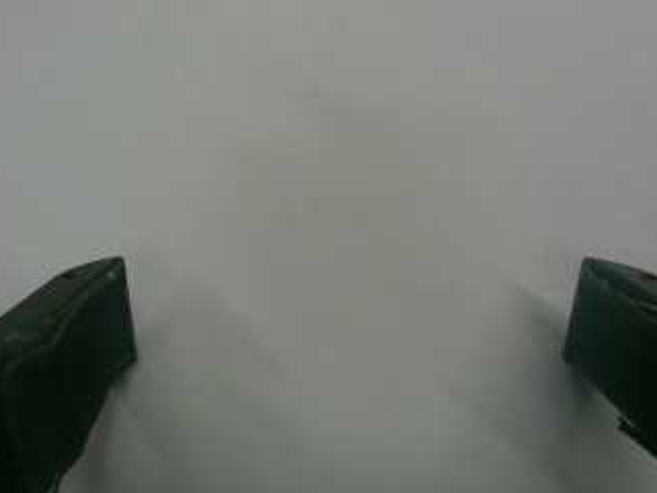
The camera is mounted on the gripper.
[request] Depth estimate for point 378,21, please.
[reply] 14.9 cm.
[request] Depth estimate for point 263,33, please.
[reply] 14.5 cm.
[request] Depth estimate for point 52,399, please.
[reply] 6.3 cm.
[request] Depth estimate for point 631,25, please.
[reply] 15.5 cm.
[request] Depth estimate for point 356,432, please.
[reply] 10.2 cm.
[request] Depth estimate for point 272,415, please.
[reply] 10.2 cm.
